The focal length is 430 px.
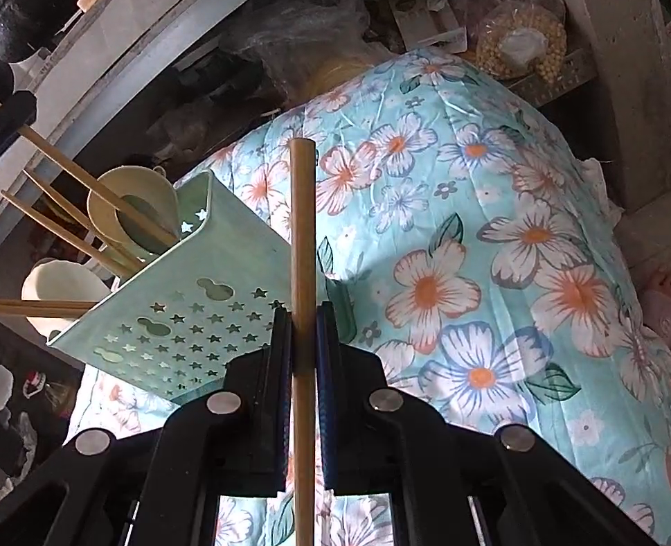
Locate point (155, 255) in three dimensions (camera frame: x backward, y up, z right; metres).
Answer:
(-0.234, 0.009, -0.105)

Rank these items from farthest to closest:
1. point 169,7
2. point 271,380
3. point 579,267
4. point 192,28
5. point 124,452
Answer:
1. point 192,28
2. point 169,7
3. point 579,267
4. point 271,380
5. point 124,452

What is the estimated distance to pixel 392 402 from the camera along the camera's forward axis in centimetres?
8.1

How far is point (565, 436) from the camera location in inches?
7.11

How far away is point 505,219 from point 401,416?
0.22 m

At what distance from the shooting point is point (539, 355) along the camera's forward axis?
207 millimetres

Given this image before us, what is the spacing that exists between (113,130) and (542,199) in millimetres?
1100

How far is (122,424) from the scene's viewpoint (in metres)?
0.37

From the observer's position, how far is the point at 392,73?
16.67 inches

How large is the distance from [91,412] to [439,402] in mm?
385

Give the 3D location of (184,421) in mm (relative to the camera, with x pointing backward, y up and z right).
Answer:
(-72, -28, -27)

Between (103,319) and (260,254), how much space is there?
11.5cm

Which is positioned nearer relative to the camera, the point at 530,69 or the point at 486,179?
the point at 486,179

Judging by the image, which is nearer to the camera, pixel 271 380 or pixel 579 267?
pixel 271 380

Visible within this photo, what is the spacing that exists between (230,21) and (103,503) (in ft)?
2.03

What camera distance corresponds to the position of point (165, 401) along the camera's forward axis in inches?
14.63

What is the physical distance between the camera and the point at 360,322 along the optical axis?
305 mm

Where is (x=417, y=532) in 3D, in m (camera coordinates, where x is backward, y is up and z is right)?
(-0.052, -0.037, 0.012)

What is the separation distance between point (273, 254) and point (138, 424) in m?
0.24

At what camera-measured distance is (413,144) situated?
13.68 inches

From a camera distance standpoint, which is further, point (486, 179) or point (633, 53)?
point (633, 53)

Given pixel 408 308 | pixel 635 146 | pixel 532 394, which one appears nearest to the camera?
pixel 532 394

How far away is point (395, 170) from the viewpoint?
341mm
